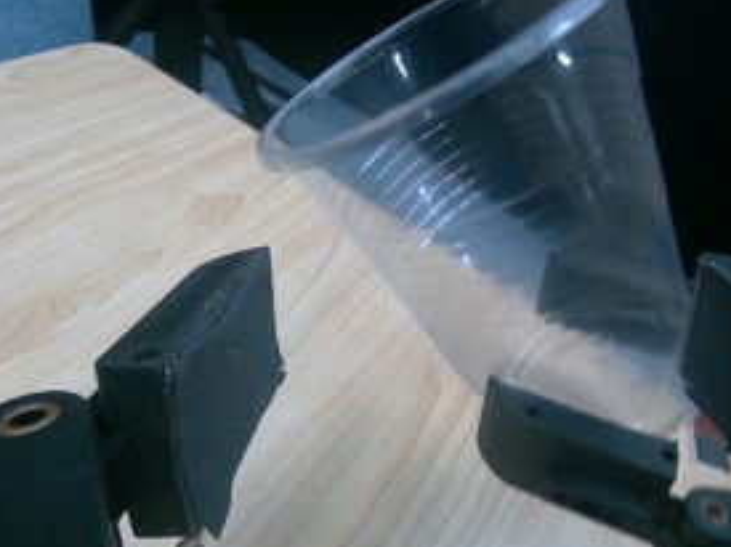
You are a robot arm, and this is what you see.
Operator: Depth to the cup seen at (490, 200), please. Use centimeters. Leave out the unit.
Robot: 8.6
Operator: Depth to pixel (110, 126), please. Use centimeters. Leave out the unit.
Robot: 38.8
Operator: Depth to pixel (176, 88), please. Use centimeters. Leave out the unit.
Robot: 43.5
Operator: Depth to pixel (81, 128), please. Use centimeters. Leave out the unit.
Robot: 37.9
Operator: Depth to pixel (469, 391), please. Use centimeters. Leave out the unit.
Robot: 30.7
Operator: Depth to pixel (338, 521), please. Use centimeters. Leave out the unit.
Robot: 24.4
